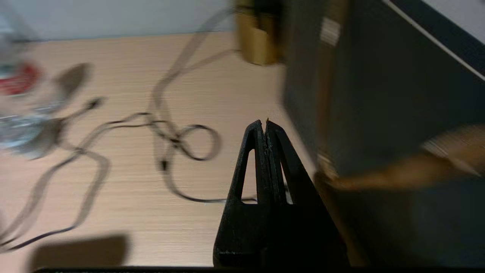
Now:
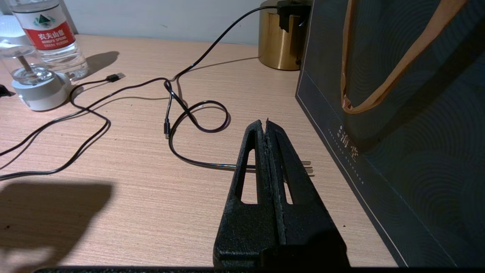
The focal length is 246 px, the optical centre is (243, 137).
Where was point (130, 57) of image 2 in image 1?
[102, 68]
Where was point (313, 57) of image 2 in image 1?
[293, 79]
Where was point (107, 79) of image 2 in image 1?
[86, 107]
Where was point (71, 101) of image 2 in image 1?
[58, 141]
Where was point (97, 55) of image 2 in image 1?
[68, 73]
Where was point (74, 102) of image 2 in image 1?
[62, 142]
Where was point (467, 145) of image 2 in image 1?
[422, 234]
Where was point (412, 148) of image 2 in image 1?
[382, 209]
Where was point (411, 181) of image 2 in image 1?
[382, 230]
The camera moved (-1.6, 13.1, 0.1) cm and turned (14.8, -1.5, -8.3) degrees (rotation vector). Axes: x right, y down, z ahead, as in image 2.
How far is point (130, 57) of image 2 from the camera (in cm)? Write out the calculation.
Same point in image 1: (102, 68)
Lens distortion: small
Without the rotation = (102, 68) rotated by (-14.8, 1.5, 8.3) degrees = (123, 116)
Shift in y = 116 - 57 = 59 px
Pixels from centre = 116 - 137 = -21 px
Depth = (focal length × move down - pixels from centre × move ahead) / shift = (246 × 13.1 - (-21) × 0.1) / 59 = (3222.6 - (-2.1)) / 59 = 3224.7 / 59 = 54.7 cm
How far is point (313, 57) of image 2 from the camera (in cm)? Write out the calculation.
Same point in image 1: (293, 79)
Lens distortion: small
Without the rotation = (293, 79) rotated by (-14.8, 1.5, 8.3) degrees = (302, 151)
Shift in y = 151 - 57 = 94 px
Pixels from centre = 151 - 137 = 14 px
Depth = (focal length × move down - pixels from centre × move ahead) / shift = (246 × 13.1 - 14 × 0.1) / 94 = (3222.6 - 1.4) / 94 = 3221.2 / 94 = 34.3 cm
